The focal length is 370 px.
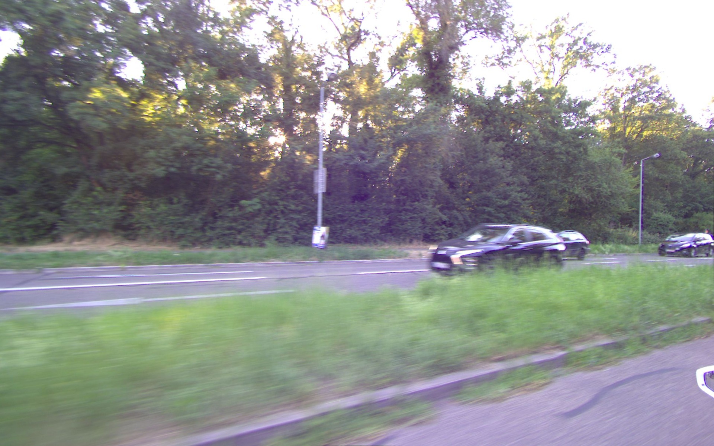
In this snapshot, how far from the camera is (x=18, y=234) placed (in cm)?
1665

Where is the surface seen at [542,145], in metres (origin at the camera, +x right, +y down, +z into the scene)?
(14.47, -6.10, 29.08)

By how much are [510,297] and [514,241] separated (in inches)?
192

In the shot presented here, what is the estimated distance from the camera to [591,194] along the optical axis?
28.8 metres

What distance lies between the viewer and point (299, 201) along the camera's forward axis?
66.7 feet

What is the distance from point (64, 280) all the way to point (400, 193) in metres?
16.9

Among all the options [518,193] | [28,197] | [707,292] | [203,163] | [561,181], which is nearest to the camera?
[707,292]

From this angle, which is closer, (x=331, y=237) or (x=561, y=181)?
(x=331, y=237)

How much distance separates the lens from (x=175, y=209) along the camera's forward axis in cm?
1661

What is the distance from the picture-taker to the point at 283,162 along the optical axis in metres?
17.7

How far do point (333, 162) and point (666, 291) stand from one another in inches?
557

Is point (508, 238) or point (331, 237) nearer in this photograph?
point (508, 238)

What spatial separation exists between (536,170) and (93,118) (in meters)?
28.2

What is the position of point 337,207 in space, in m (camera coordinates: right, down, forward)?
(-1.29, -0.98, 20.89)

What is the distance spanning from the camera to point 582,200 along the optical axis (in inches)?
1165

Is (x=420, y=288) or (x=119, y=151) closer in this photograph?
(x=420, y=288)

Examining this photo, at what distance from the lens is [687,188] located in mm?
46231

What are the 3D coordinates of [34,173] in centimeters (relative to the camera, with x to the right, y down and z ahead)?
(-1713, -266, 1927)

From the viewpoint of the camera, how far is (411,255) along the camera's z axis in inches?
667

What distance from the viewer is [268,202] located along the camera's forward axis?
1845 centimetres

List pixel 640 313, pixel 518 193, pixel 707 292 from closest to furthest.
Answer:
pixel 640 313
pixel 707 292
pixel 518 193

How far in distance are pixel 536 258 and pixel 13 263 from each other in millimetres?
13892

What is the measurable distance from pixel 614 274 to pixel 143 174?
55.5ft
